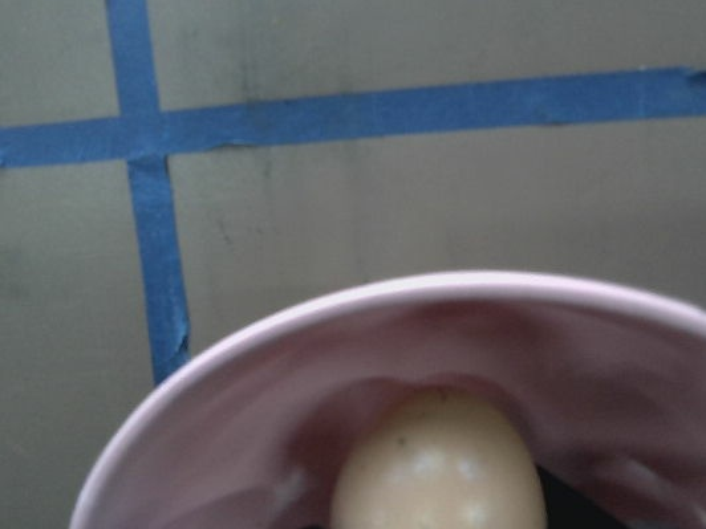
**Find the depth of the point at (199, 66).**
6 in

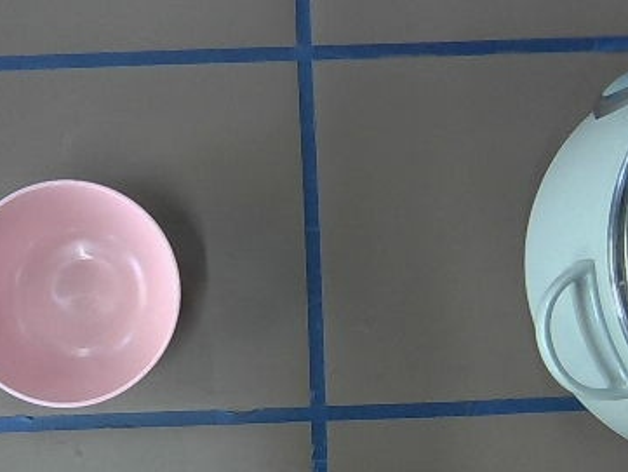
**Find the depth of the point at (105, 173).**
21 in

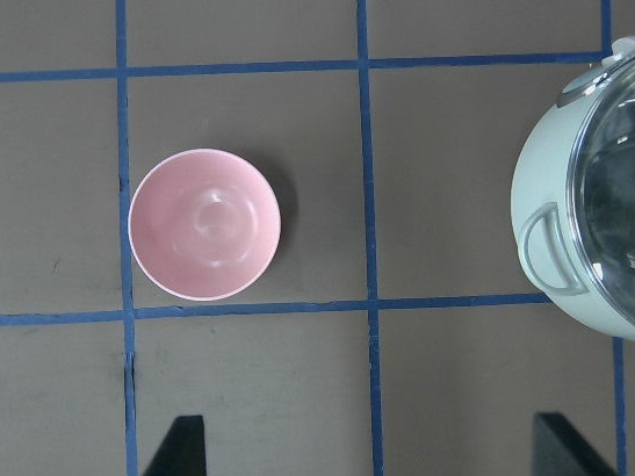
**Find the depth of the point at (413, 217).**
21 in

